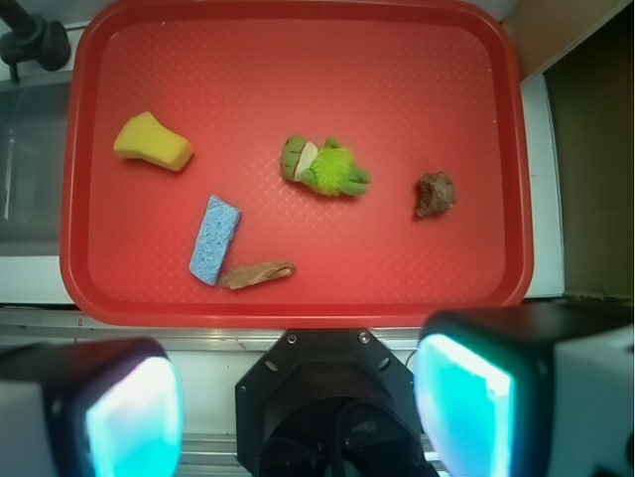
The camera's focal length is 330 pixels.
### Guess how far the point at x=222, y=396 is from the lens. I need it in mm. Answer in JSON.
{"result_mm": 275}

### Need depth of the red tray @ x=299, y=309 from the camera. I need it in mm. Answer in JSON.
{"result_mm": 274}

